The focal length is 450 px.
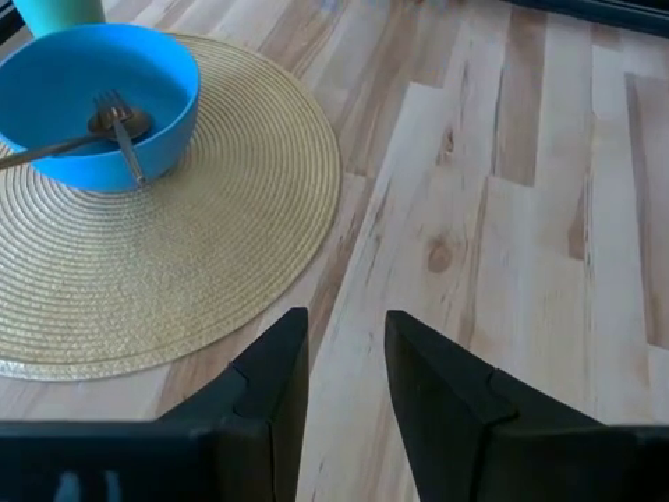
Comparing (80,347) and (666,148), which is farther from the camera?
(666,148)

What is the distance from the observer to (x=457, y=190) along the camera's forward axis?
1.358 ft

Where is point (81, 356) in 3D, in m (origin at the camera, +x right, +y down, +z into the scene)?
(-0.170, 0.071, 0.293)

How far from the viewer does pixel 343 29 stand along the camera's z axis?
0.537 metres

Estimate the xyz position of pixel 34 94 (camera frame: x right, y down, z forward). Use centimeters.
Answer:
(-24.5, -12.8, 35.3)

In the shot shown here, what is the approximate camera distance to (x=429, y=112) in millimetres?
470

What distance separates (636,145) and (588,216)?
13.0 cm

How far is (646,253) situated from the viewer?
39.9 cm

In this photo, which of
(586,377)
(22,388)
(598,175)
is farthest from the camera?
(598,175)

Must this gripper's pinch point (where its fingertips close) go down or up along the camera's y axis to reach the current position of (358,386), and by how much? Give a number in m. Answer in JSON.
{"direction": "down", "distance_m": 0.072}

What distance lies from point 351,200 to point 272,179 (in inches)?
2.83

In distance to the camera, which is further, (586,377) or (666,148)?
(666,148)

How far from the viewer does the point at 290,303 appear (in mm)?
334

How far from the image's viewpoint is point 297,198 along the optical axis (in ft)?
1.265

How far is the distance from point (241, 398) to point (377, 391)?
0.257 meters

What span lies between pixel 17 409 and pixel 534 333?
0.360 metres

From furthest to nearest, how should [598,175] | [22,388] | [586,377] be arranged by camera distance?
[598,175], [586,377], [22,388]

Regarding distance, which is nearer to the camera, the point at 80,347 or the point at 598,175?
the point at 80,347

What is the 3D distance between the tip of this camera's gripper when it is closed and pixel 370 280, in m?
0.243

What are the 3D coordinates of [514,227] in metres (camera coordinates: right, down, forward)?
(0.155, -0.020, 0.398)

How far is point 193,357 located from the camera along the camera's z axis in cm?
30.5

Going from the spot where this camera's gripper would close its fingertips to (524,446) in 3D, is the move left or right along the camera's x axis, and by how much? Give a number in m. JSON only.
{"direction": "right", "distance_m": 0.017}

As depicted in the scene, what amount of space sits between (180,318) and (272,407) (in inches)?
10.88

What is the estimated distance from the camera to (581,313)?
35.9 centimetres

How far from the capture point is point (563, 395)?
0.321m

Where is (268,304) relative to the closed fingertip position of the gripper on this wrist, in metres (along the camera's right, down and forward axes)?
(-0.054, 0.019, 0.220)

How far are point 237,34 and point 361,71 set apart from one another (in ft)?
0.494
